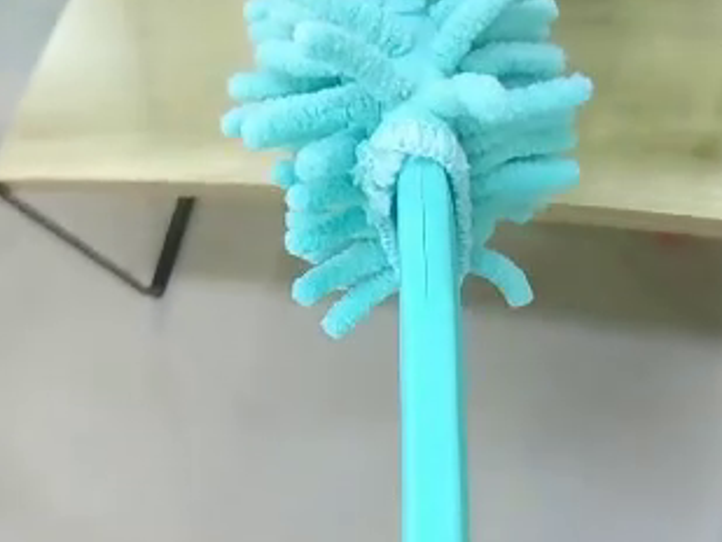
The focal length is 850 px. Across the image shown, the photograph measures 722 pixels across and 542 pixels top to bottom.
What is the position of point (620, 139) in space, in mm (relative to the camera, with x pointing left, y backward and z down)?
(-95, -300, -50)

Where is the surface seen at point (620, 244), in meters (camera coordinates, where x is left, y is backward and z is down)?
(-0.143, -0.455, -0.017)

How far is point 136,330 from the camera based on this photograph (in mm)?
556

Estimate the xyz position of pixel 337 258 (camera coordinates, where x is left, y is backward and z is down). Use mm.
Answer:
(5, -177, -3)

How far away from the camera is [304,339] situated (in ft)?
1.654

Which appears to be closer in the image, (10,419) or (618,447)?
(618,447)

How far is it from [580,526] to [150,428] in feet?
0.899

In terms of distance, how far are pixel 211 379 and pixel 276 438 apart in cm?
6.2

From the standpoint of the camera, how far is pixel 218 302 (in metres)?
0.539

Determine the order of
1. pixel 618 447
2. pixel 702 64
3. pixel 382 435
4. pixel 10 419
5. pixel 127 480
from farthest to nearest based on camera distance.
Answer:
pixel 10 419 → pixel 127 480 → pixel 382 435 → pixel 618 447 → pixel 702 64

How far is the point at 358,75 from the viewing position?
15.3cm

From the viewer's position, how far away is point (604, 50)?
1.048 feet

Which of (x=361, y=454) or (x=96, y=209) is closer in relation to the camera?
(x=361, y=454)

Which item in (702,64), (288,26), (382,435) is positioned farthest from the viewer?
(382,435)

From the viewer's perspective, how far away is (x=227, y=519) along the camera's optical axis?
47.5 cm

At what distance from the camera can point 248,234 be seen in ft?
1.811

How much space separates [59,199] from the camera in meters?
0.636

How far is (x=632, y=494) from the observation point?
39.9cm

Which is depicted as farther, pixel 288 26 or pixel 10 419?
pixel 10 419

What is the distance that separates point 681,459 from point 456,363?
31.5 cm

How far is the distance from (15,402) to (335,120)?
1.635 feet

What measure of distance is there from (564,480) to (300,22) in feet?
1.052

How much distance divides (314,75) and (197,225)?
42.6cm
